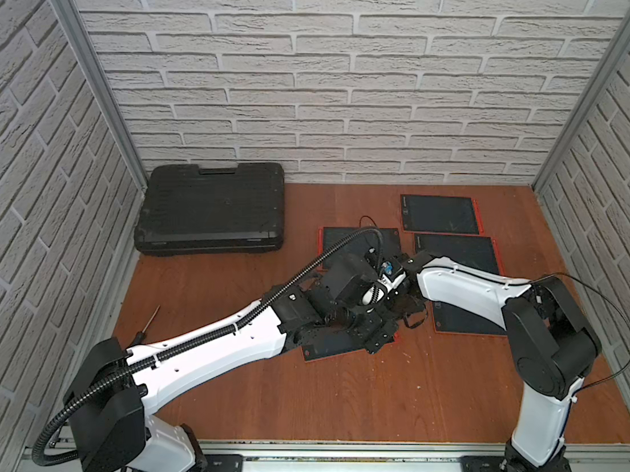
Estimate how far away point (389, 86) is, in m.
1.026
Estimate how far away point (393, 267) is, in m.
0.661
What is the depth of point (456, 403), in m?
0.847
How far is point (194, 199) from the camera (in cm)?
110.8
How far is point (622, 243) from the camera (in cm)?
92.3
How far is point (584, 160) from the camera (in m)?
1.068
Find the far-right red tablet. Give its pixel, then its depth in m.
(441, 214), 1.161 m
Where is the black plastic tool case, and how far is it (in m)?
(185, 208), 1.069 m
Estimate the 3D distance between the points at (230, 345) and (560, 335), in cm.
41.5
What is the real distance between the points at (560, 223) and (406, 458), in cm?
78.6
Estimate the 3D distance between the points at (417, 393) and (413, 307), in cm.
17.9
